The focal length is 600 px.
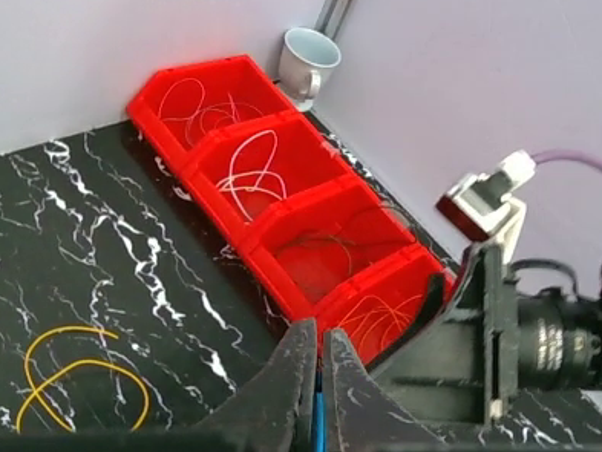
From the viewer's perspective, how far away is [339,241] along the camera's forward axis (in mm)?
778

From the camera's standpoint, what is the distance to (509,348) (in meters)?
0.326

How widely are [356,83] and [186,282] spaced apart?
1.438 ft

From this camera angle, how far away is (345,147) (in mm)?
918

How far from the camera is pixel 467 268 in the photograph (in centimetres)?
31.9

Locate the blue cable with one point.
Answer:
(317, 428)

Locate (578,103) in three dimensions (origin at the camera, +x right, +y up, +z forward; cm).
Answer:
(33.2, 14.6, 70.5)

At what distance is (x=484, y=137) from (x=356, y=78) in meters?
0.228

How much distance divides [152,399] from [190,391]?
38 mm

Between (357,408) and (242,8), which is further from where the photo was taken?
(242,8)

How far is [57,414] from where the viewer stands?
0.536 m

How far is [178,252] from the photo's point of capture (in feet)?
2.265

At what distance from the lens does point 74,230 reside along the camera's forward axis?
664 millimetres

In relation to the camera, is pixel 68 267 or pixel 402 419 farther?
pixel 68 267

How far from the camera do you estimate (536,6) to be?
70.3 centimetres

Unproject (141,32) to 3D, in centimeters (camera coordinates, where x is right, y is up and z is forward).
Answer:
(-18.0, 21.8, 70.2)

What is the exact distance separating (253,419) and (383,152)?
34.34 inches

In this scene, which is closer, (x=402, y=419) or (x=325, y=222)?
(x=402, y=419)
